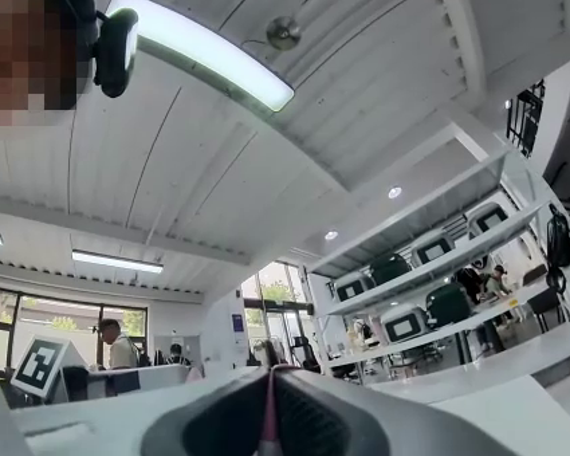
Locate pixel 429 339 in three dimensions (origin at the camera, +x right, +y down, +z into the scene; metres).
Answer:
(0.933, 0.658, 1.007)

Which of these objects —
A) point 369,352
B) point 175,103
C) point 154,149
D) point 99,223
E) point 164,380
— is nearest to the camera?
point 164,380

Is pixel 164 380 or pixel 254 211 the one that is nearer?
pixel 164 380

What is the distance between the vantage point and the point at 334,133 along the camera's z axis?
2.043 m

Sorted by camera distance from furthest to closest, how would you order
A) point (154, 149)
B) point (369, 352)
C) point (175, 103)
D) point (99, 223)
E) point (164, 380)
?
point (99, 223) → point (154, 149) → point (175, 103) → point (369, 352) → point (164, 380)

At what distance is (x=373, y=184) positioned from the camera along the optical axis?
234.9 centimetres

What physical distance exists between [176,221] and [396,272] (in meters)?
2.517

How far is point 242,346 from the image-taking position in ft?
14.176

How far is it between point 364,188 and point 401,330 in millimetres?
1650

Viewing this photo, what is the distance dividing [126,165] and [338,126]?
6.885 ft

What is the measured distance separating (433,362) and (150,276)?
5.818 meters

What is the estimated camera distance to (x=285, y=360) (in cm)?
458.9

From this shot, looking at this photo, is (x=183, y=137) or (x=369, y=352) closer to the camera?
(x=369, y=352)

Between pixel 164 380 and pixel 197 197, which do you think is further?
pixel 197 197

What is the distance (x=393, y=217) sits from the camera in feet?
4.913

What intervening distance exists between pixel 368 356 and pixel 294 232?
1960 millimetres

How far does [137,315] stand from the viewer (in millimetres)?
3277

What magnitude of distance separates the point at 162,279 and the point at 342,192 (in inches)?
138.74

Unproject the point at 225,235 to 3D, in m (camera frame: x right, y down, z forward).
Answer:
(-0.869, 0.095, 2.927)

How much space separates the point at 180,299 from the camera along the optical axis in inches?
153.01

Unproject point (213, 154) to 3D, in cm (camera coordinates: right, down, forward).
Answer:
(-67.5, -72.7, 190.3)

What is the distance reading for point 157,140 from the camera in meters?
1.601

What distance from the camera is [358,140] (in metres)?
2.162
